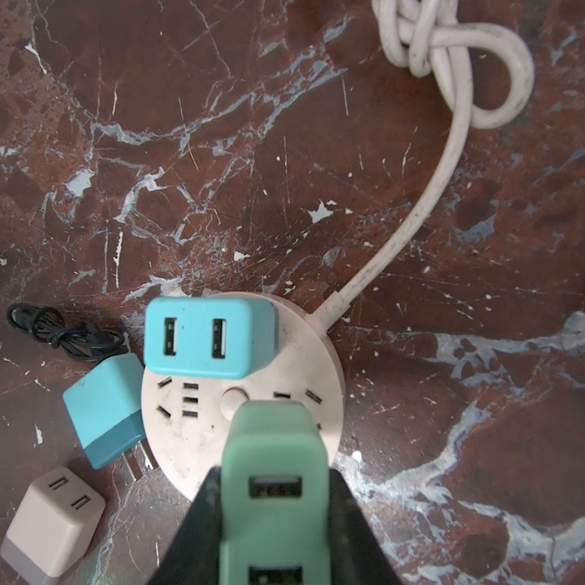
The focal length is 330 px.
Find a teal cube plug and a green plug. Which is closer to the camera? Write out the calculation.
Teal cube plug: at (102, 399), depth ≈ 17.7 cm
Green plug: at (274, 464), depth ≈ 7.9 cm
Comparison: 7.9 < 17.7
Answer: green plug
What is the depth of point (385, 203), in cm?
17.0
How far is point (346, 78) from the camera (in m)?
0.176
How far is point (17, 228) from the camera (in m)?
0.226
